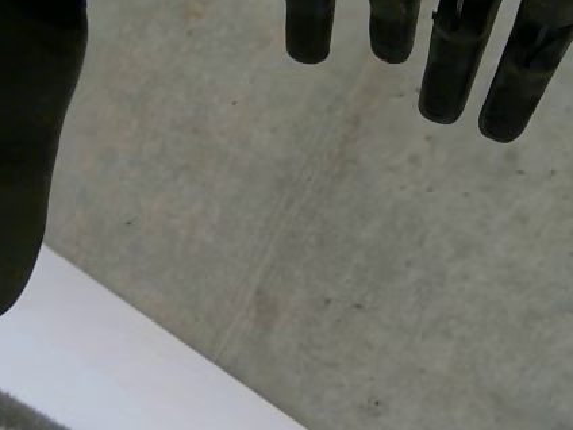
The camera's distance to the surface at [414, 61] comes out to twenty-five inches.
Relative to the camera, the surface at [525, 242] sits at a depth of twenty-three inches.
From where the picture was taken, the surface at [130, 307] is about twenty-nine inches away.
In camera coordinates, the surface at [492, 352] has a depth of twenty-three inches.
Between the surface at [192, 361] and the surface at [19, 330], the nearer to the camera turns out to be the surface at [19, 330].
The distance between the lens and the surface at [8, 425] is thirteen inches.
